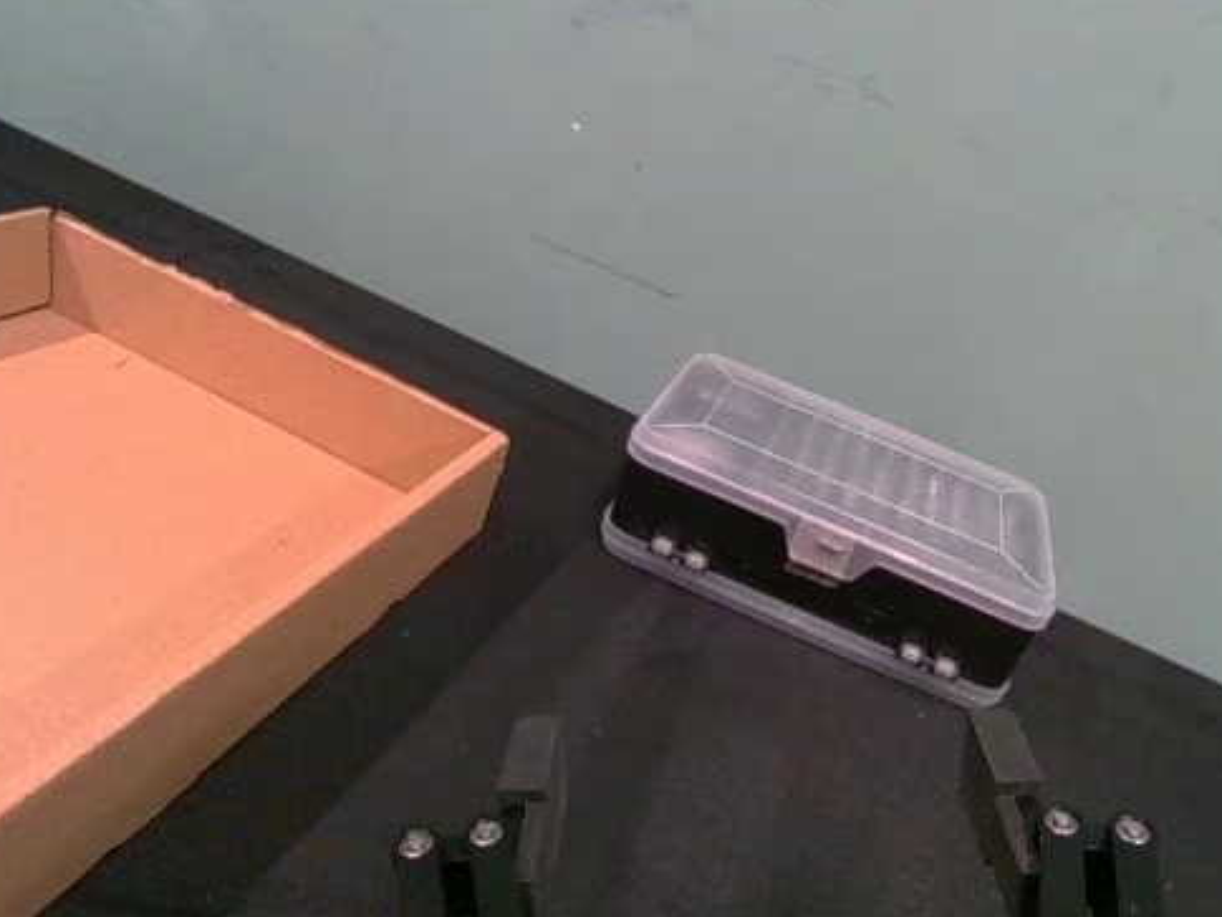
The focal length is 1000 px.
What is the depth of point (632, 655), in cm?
31.8
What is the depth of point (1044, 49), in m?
0.58
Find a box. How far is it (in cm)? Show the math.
Pixel: (874, 544)
Edge pixels: (630, 441), (1049, 616)
Apparent size = √((1049 - 630)² + (616 - 441)²) = 454 px
Actual size ≈ 15.1 cm
Distance = focal length · actual size / apparent size = 1000 · 15.1 / 454 = 33.3 cm
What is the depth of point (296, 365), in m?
0.35
